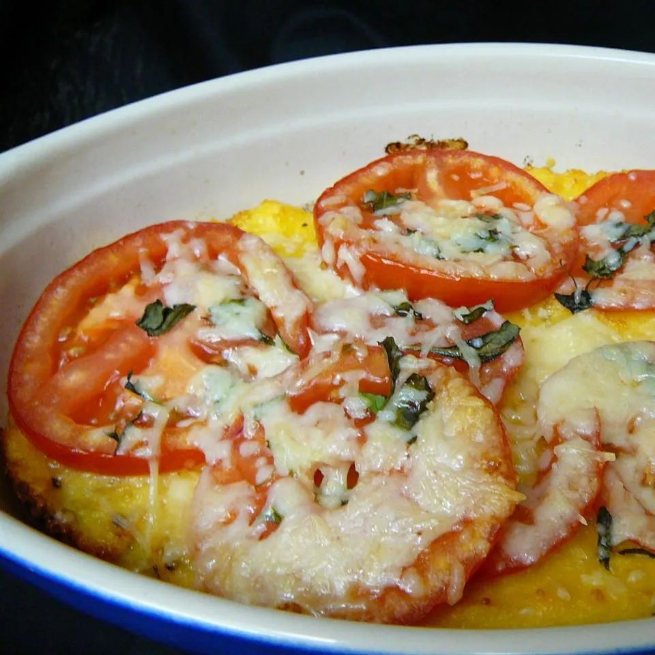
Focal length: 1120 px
Q1. Does the basil leaf at column 485, row 344 lie farther from the camera than the surface at column 435, row 528? Yes or no?
A1. Yes.

Q2. Tell me the distance between the camera and the surface at column 427, row 489.
A2. About 21.0 cm.

Q3. How much is the distance from the basil leaf at column 485, row 344 to the tomato slice at column 125, row 344?
A3. approx 8.0 cm

Q4. How much distance separates the camera from the tomato slice at column 125, row 344?
A4. 24.8 cm or so.

Q5. From where this photo was taken, how far away is the surface at column 600, row 374?
A5. The surface at column 600, row 374 sits about 23.5 cm away.

Q6. Quick check: how far is the surface at column 38, row 318 from the surface at column 435, row 528?
A6. It comes to 10.6 cm.

